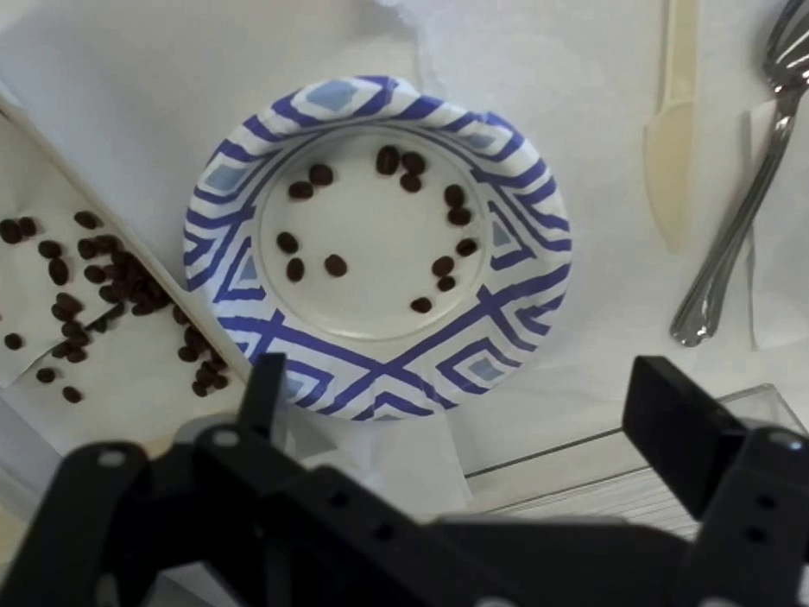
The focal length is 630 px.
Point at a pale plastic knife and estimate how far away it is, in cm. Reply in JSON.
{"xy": [672, 164], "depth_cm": 25.1}
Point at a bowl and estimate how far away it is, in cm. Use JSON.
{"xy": [375, 234], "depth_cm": 27.5}
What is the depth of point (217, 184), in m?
0.231
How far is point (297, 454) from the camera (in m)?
0.313
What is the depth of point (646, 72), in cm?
23.1
